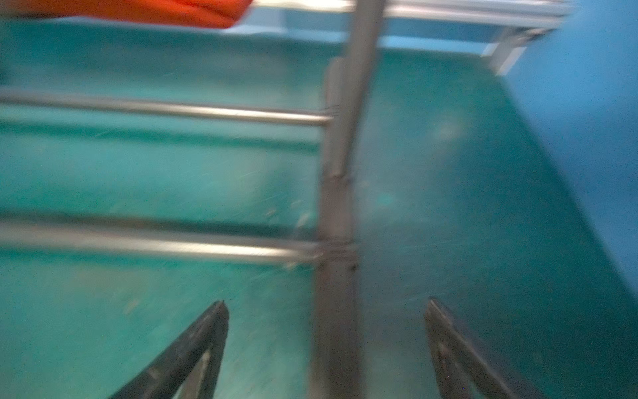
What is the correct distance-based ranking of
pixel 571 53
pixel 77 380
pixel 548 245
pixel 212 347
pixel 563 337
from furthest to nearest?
pixel 571 53, pixel 548 245, pixel 563 337, pixel 77 380, pixel 212 347

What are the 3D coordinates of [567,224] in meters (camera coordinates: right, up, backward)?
(0.295, -0.038, -0.263)

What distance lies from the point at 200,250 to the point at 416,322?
207 mm

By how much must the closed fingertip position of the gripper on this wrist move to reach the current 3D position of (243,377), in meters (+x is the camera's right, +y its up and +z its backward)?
(-0.064, -0.086, -0.081)

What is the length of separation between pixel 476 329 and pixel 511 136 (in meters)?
0.276

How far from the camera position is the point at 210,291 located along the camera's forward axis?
20.4 centimetres

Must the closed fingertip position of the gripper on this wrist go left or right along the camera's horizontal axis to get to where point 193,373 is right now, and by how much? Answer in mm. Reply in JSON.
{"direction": "left", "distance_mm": 50}

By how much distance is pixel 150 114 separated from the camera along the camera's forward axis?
0.284 m

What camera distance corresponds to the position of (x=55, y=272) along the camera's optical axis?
202 mm

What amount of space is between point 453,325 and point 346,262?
12.4cm

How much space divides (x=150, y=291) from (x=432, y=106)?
42.5cm

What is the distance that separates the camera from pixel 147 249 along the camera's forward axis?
0.206 metres

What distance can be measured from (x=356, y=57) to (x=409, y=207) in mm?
171

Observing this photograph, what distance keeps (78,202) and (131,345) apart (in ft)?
0.522

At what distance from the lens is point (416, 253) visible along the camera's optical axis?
0.767 feet

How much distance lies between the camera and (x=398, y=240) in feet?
0.786

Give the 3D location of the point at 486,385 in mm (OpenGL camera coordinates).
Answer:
(47, -50, -62)

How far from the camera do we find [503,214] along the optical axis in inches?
10.36

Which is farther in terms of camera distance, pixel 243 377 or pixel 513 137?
pixel 513 137

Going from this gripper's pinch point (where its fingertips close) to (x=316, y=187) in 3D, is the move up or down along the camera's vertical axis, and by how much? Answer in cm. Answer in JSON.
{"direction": "up", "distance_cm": 5.5}

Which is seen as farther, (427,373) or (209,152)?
(209,152)

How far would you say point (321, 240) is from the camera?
0.691ft

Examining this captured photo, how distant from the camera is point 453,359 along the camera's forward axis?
8.0 centimetres

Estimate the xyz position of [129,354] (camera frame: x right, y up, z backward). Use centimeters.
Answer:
(-15.0, -12.1, -17.7)

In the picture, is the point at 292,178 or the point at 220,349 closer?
the point at 220,349

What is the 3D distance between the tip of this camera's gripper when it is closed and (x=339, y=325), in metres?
0.087

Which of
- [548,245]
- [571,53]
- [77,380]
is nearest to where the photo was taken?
[77,380]
